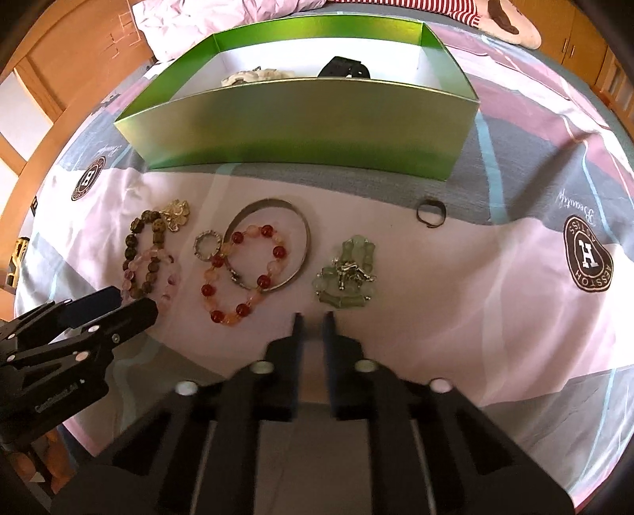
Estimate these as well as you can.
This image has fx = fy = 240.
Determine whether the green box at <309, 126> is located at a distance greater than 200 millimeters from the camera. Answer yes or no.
no

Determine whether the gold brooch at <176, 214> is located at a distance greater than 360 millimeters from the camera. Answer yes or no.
no

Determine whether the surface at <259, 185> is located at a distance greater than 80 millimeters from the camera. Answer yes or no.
yes

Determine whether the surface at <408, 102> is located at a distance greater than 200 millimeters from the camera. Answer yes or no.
no

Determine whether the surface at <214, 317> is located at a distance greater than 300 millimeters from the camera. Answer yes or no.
no

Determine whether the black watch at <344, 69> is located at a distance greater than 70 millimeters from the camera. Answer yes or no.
yes

